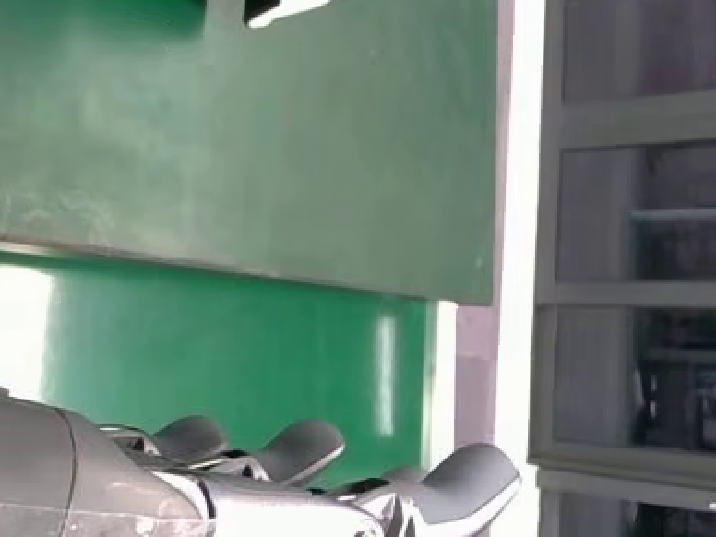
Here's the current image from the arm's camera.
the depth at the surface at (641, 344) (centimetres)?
Estimated at 254.7 centimetres.
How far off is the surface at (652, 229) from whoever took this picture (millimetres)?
That's 2556 millimetres.
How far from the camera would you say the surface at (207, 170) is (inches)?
The camera is 16.1 inches from the surface at (207, 170).
